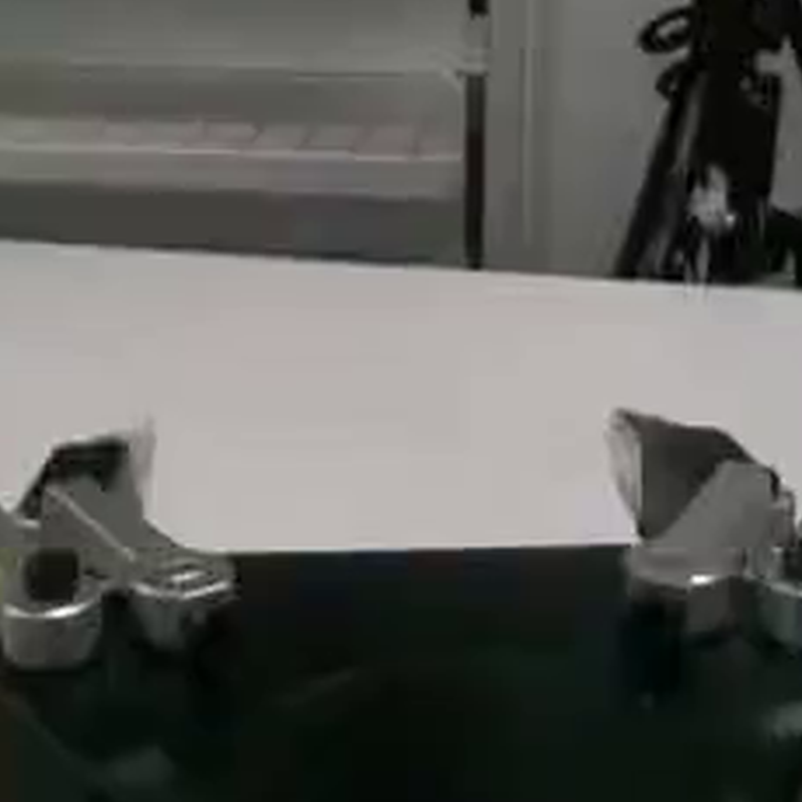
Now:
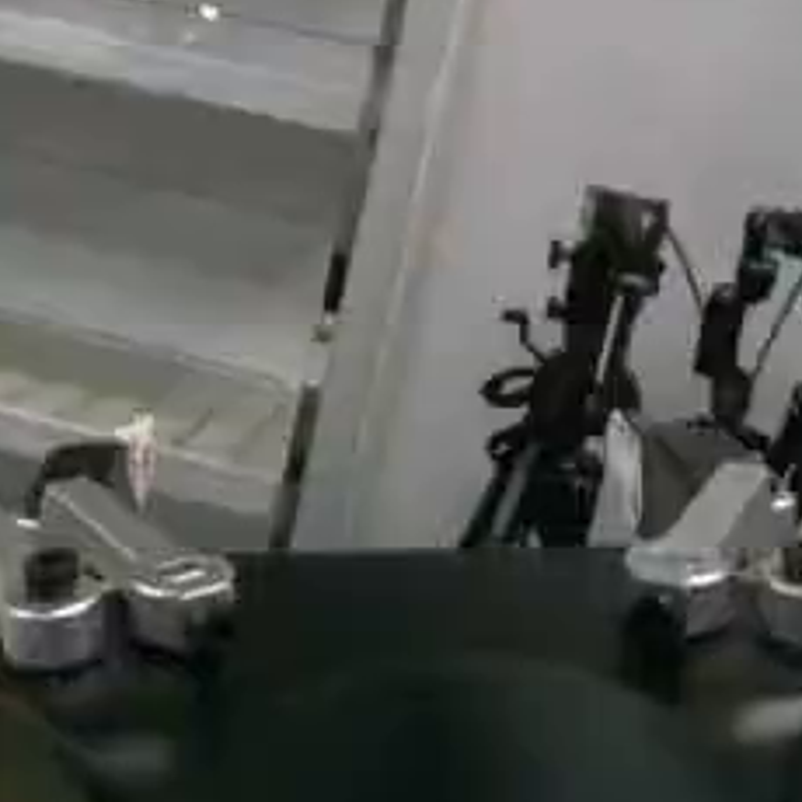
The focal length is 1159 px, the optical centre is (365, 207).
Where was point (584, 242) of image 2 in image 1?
out of view
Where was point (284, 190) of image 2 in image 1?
out of view
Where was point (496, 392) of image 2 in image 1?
[654, 38]
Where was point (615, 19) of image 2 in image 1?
out of view
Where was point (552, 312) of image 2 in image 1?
out of view
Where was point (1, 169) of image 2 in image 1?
out of view
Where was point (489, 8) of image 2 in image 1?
out of view
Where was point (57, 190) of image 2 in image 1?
out of view
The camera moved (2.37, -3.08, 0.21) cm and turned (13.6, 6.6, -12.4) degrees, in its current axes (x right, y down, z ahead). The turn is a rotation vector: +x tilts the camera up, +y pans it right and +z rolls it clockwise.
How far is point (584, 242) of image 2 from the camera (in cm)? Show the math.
In image 1: out of view, so can't triangulate
Depth ≈ 116.3 cm
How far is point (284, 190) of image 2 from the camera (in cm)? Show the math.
In image 1: out of view, so can't triangulate
Depth ≈ 143.0 cm
